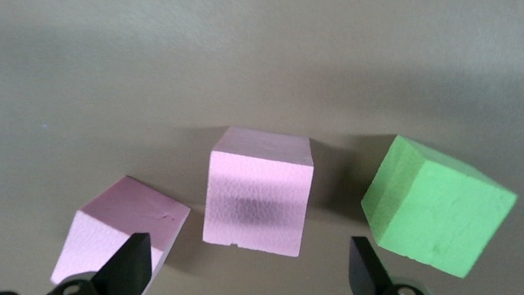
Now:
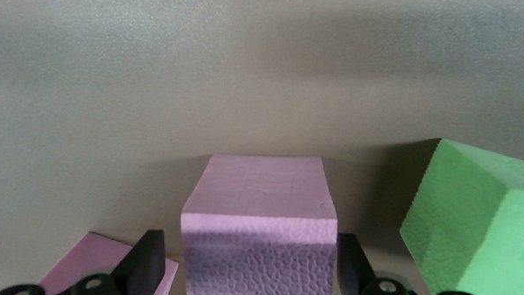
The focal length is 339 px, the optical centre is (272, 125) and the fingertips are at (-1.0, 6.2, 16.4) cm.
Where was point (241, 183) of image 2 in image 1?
[250, 143]
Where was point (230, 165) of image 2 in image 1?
[243, 133]
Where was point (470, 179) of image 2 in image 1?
[407, 158]
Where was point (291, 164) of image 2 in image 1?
[287, 138]
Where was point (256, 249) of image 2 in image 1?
[258, 181]
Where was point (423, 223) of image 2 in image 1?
[376, 193]
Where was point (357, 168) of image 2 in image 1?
[334, 150]
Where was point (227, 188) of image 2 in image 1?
[241, 144]
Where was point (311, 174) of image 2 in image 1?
[300, 145]
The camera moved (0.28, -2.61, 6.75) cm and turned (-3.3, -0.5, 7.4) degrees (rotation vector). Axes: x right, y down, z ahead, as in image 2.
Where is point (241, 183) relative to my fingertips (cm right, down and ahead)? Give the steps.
Same point in image 1: (250, 143)
Lens distortion: small
With the camera's turn undone = (250, 143) rotated by (3.3, 0.5, -7.4) degrees = (254, 126)
Disparity in y = 126 − 183 = -57 px
Pixels from centre = 126 − 125 = 1 px
Depth = (focal length × move down − pixels from centre × move ahead) / disparity = (339 × (-2.61) − 1 × 6.75) / (-57) = (-884.79 − 6.75) / (-57) = -891.54 / (-57) = 15.6 cm
Right of the camera = (x − centre x) × depth / focal length = (241 − 272) × 15.6 / 339 = -1.4 cm
Down from the camera = (y − centre y) × depth / focal length = (183 − 125) × 15.6 / 339 = 2.7 cm
From the fingertips = (right, down, depth) − fingertips = (-1.4, 2.7, 15.6) − (-1.0, 6.2, 16.4) = (-0.4, -3.5, -0.8) cm
Between the fingers? no
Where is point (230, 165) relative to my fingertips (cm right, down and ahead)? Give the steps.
Same point in image 1: (243, 133)
Lens distortion: small
With the camera's turn undone = (243, 133) rotated by (3.3, 0.5, -7.4) degrees = (246, 117)
Disparity in y = 117 − 165 = -48 px
Pixels from centre = 117 − 125 = -8 px
Depth = (focal length × move down − pixels from centre × move ahead) / disparity = (339 × (-2.61) − (-8) × 6.75) / (-48) = (-884.79 − (-54)) / (-48) = -830.79 / (-48) = 17.3 cm
Right of the camera = (x − centre x) × depth / focal length = (230 − 272) × 17.3 / 339 = -2.1 cm
Down from the camera = (y − centre y) × depth / focal length = (165 − 125) × 17.3 / 339 = 2.0 cm
From the fingertips = (right, down, depth) − fingertips = (-2.1, 2.0, 17.3) − (-1.0, 6.2, 16.4) = (-1.1, -4.2, 0.9) cm
Between the fingers? no
